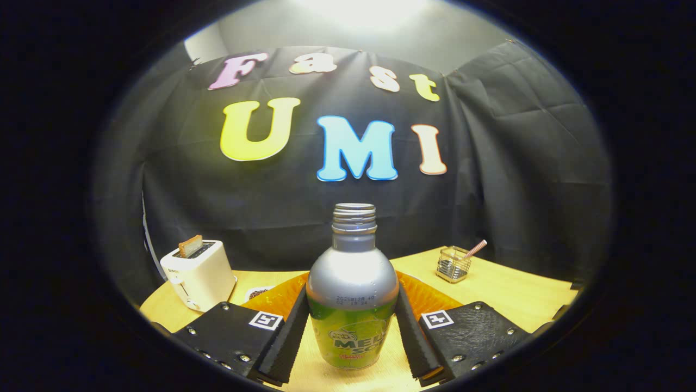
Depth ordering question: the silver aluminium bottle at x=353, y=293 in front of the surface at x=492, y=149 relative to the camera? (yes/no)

yes

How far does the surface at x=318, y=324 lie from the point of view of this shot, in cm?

9.7 centimetres

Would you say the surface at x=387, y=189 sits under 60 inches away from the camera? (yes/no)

yes

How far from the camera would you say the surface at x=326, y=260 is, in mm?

106 millimetres

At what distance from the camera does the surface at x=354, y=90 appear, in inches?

25.8 inches

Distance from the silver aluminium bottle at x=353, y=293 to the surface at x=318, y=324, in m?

0.048 metres

